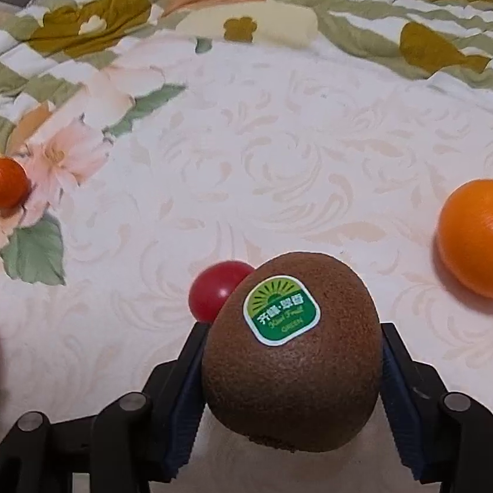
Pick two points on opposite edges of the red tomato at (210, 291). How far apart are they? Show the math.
Physical size ≈ 2.8 cm
Opposite edges: (192, 313), (235, 261)
Apparent size = √((235 − 192)² + (313 − 261)²) = 67 px
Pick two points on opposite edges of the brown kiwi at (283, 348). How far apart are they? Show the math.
Physical size ≈ 4.7 cm
Opposite edges: (207, 339), (381, 361)
Apparent size = √((381 − 207)² + (361 − 339)²) = 175 px
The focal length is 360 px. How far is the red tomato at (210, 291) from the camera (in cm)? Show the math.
Distance = focal length × physical size ÷ apparent size = 360 × 2.8 ÷ 67 = 15.0 cm
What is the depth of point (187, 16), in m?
0.62
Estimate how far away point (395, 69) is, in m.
0.56
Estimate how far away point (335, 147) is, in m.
0.21
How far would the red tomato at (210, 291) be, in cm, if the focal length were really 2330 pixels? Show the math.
Distance = focal length × physical size ÷ apparent size = 2330 × 2.8 ÷ 67 = 97.4 cm
